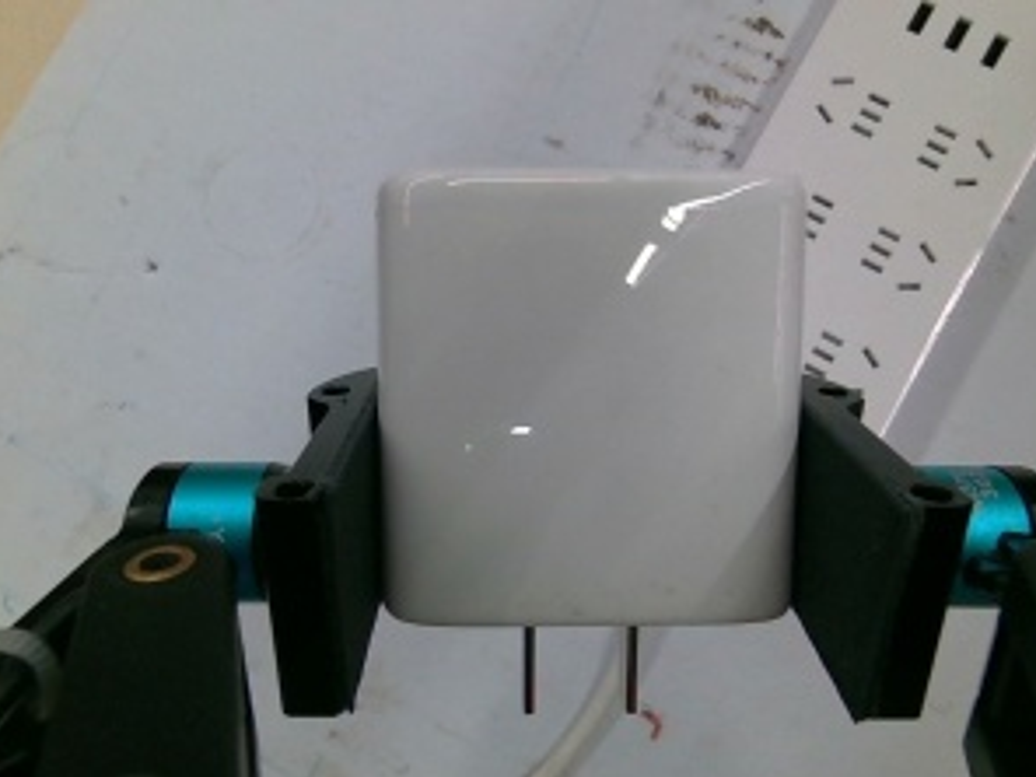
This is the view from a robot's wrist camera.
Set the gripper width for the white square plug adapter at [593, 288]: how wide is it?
about 2.0 inches

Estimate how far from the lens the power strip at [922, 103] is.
about 10.5 inches

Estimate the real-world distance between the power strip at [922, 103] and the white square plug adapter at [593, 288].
about 9.6 inches

